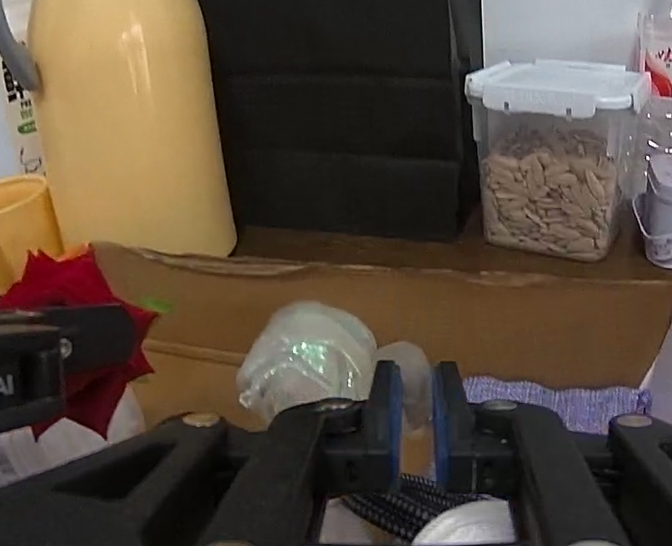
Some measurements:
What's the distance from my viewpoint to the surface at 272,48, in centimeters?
Close to 46.3 cm.
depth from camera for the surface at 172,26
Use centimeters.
Somewhere near 37.9 cm.
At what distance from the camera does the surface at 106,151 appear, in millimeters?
388 mm or so.
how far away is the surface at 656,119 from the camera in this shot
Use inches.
16.5 in, roughly.
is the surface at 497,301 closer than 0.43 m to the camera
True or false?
true
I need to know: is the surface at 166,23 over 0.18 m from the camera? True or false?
true
